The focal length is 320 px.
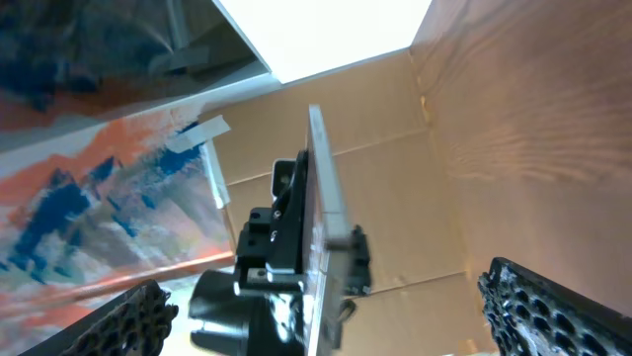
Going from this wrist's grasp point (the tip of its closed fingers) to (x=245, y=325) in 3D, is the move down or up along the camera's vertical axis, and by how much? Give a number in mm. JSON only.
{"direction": "down", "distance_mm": 96}

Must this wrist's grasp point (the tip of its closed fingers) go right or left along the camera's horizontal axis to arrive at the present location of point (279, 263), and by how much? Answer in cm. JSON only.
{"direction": "left", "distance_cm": 2.1}

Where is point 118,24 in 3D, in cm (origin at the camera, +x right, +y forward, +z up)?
(-54.8, 89.6, 42.9)

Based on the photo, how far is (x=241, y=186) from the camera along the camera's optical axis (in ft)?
2.851

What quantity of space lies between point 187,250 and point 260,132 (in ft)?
1.295

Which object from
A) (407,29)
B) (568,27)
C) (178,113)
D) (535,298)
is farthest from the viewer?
(178,113)

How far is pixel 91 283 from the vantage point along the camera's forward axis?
0.939m

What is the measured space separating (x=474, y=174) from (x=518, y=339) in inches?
23.94

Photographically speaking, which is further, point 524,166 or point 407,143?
point 407,143

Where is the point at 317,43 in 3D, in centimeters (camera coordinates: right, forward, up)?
(1.0, 68.3, 28.5)

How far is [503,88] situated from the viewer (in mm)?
434

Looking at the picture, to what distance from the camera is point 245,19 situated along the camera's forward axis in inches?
21.33

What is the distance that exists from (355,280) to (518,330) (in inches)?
6.55

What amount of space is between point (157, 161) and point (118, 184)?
0.140m

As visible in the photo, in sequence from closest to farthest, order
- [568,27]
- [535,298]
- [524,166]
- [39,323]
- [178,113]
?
[535,298], [568,27], [524,166], [178,113], [39,323]

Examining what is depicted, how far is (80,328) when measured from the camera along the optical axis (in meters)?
0.067

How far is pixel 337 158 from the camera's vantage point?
2.778 ft

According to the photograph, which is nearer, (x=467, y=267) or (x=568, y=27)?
(x=568, y=27)

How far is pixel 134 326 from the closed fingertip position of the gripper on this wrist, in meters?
0.048

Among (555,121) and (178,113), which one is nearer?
(555,121)

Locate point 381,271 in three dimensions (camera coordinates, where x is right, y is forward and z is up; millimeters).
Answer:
(182, 848, -251)

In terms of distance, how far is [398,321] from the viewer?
850mm

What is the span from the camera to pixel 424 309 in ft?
2.757

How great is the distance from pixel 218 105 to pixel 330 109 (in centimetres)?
30.5

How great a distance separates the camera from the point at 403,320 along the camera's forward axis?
848mm

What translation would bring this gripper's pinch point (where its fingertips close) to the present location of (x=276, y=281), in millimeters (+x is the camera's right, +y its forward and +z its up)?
(-25, 125, -37)

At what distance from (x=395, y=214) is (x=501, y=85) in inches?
18.05
